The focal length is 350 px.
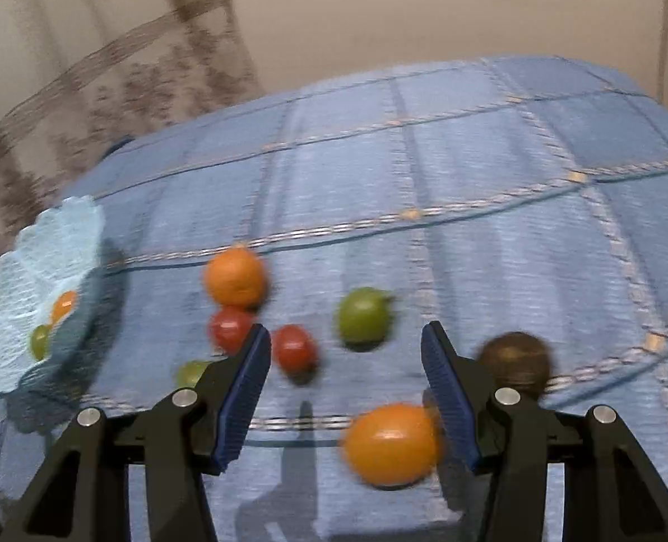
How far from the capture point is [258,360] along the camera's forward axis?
0.107 metres

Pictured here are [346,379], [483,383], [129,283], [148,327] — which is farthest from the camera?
[129,283]

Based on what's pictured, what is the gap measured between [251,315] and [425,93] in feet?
0.958

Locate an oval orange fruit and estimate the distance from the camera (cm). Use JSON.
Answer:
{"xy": [392, 444], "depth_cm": 12.0}

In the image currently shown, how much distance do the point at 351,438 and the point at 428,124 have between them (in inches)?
10.59

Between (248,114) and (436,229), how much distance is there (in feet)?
1.045

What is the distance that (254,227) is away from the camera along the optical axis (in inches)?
10.16

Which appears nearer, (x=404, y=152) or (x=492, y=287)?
(x=492, y=287)

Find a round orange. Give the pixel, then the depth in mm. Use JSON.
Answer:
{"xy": [235, 276], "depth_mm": 195}

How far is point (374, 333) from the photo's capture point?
0.170 metres

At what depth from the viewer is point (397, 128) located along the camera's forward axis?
0.295m

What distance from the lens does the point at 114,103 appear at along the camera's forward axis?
1.667ft

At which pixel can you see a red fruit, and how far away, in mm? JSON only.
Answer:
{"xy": [230, 328], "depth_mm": 182}

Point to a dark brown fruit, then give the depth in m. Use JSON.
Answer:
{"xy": [514, 360], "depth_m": 0.132}

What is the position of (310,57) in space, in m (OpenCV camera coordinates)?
(-0.078, -0.660, 0.925)

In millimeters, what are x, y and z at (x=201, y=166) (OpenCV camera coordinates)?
(-143, -109, 338)

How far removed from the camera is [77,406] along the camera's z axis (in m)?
0.190

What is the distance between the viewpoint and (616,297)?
0.144 m

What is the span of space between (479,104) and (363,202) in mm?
170

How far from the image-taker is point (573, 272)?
0.163 meters

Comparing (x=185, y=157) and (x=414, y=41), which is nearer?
(x=185, y=157)
